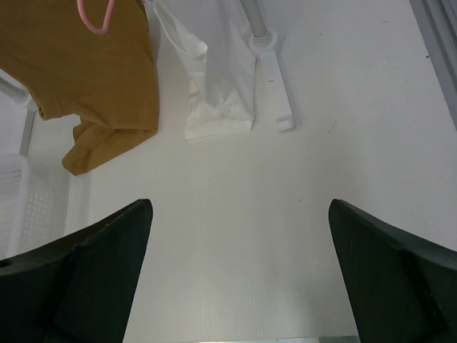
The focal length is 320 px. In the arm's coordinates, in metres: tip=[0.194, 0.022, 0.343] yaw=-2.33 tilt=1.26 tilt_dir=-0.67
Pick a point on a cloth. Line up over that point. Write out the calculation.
Cloth: pixel (99, 78)
Where the gripper would land: (302, 262)
Gap right in the image ≈ -0.283 m
Gap up in the image ≈ 0.273 m
Image right, in the arm's axes = (cos(yaw), sin(yaw)) = (cos(-2.33), sin(-2.33)) = (-0.688, -0.725)
Image up, in the arm's axes = (-sin(yaw), cos(yaw)) = (0.725, -0.688)
Move = gap right × image right + gap up × image up = -0.283 × (-0.688, -0.725) + 0.273 × (0.725, -0.688) = (0.393, 0.017) m
Target = tip + move = (0.194, 0.022) + (0.393, 0.017) = (0.587, 0.039) m
Distance to move = √(0.393² + 0.017²) = 0.393 m
Lined up to begin with (within 0.02 m)? 0.393 ≥ 0.02, so no
